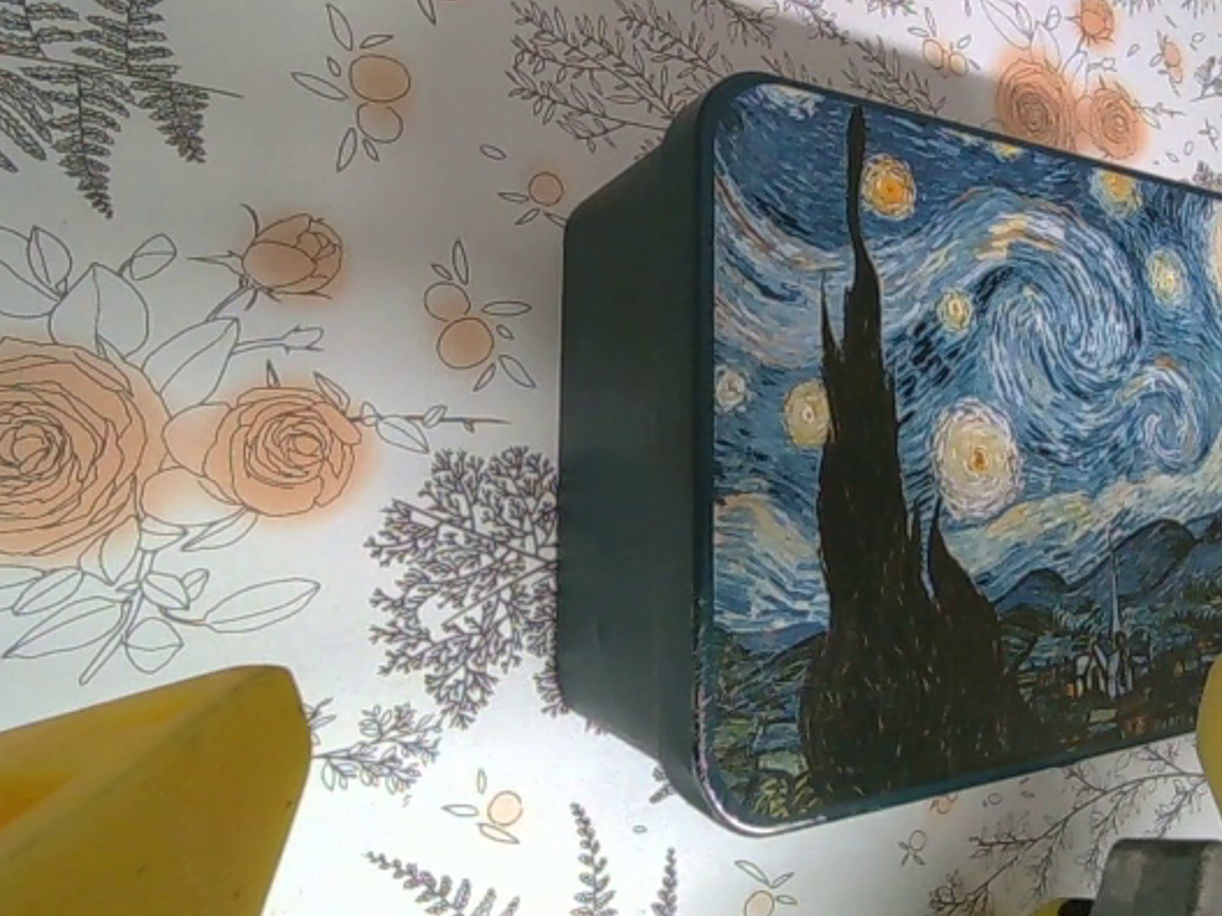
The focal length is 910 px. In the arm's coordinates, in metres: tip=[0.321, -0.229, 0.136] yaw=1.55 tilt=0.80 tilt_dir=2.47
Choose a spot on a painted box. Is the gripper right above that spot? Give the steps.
Painted box: at (926, 509)
Spot straight below the gripper: (455, 607)
Offset right in the picture ~ 0.066 m
Offset up in the picture ~ 0.019 m
Picture right, in the arm's axes = (cos(yaw), sin(yaw)) = (cos(1.55), sin(1.55)) = (0.021, 1.000)
Picture up, in the arm's axes = (-sin(yaw), cos(yaw)) = (-1.000, 0.021)
Move = offset right * picture right + offset up * picture up = 0.066 * (0.021, 1.000) + 0.019 * (-1.000, 0.021) = (-0.018, 0.066) m
Goal = tip + move = (0.321, -0.229) + (-0.018, 0.066) = (0.303, -0.163) m
Length of the move = sqrt((-0.018)**2 + 0.066**2) = 0.068 m
Lined up (within 0.02 m)? 0.068 >= 0.02, so no
